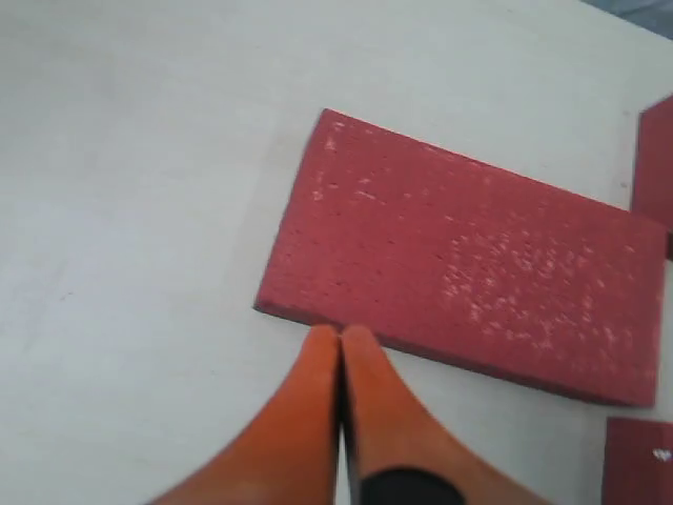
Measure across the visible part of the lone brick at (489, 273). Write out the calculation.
True span ~ 23.8 cm
Edge pixels: (287, 207), (658, 329)
Apparent span = sqrt((658 - 287)**2 + (329 - 207)**2) = 391 px
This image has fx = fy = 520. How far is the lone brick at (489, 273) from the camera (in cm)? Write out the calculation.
Depth = focal length * true span / apparent span = 520 * 23.8 / 391 = 31.7 cm
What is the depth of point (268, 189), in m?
0.335
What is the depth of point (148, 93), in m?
0.332
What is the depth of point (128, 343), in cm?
29.2
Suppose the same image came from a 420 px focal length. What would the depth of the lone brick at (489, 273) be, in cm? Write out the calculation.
Depth = focal length * true span / apparent span = 420 * 23.8 / 391 = 25.6 cm
